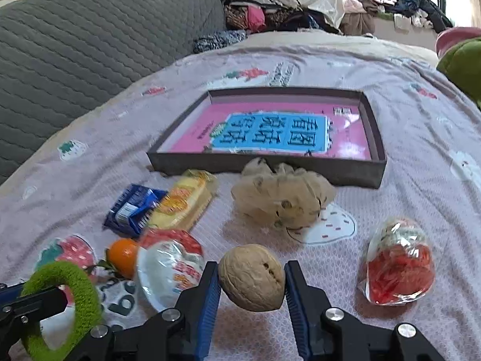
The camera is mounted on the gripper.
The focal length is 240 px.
- open gripper how much for the walnut? Give it in centimetres.
- 3.0 centimeters
- Find the distance between the beige scrunchie and the camera. Give it in centimetres.
- 17.2 centimeters
